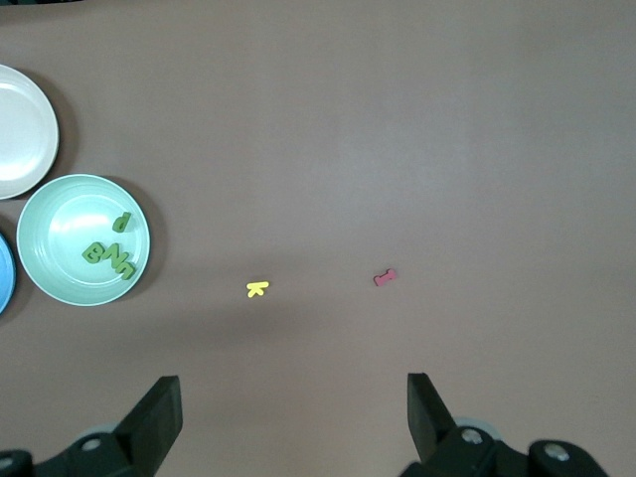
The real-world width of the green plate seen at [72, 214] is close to 196 millimeters.
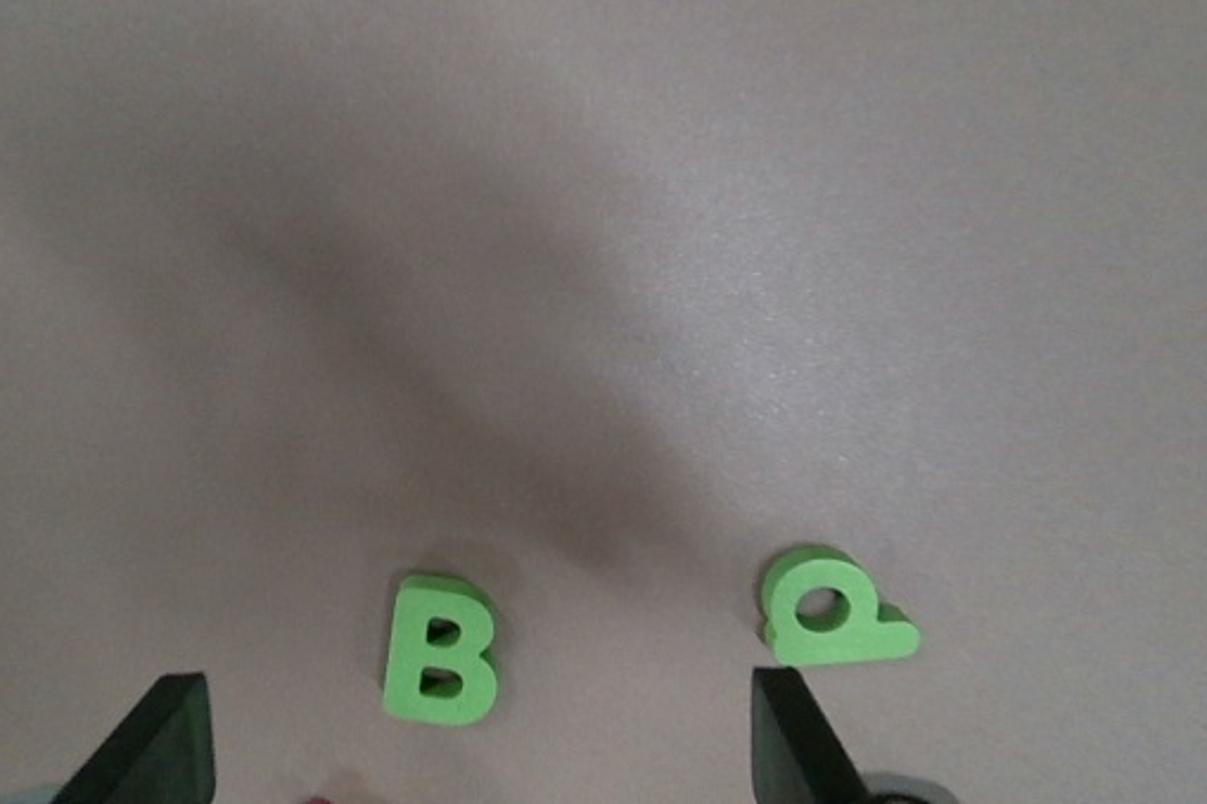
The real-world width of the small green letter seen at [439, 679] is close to 21 millimeters.
